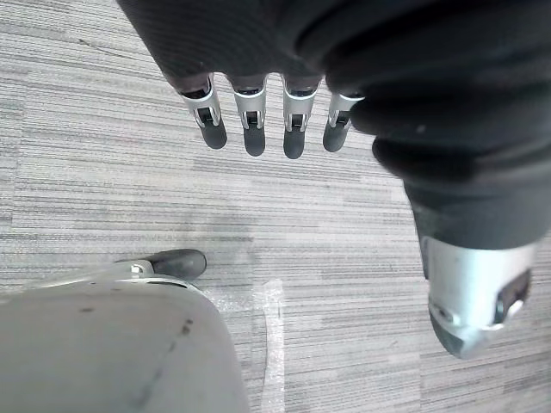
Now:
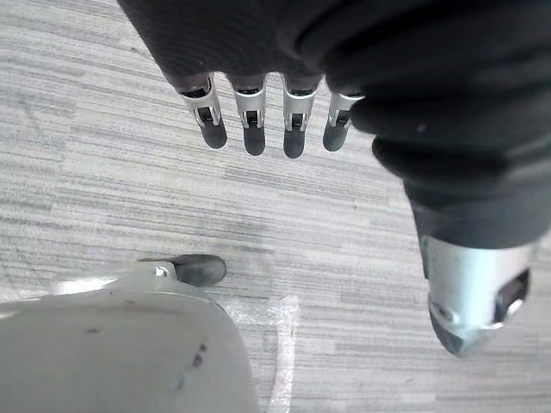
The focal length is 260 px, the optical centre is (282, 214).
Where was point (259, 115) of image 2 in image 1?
on the gripper
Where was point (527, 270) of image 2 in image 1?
on the gripper
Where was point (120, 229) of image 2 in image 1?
[90, 232]
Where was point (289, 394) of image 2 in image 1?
[283, 372]
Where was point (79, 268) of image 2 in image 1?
[51, 277]
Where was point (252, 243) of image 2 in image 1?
[230, 233]
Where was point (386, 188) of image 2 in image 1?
[359, 165]
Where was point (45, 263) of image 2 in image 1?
[14, 276]
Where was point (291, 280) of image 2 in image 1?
[272, 264]
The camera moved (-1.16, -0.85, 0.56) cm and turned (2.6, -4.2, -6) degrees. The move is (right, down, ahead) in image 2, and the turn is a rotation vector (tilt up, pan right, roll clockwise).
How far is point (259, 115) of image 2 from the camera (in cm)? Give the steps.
Match in image 1: it moves with the camera, so can't triangulate
Depth ~ 15.2 cm
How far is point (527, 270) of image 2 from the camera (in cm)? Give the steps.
Match in image 1: it moves with the camera, so can't triangulate
Depth ~ 7.4 cm
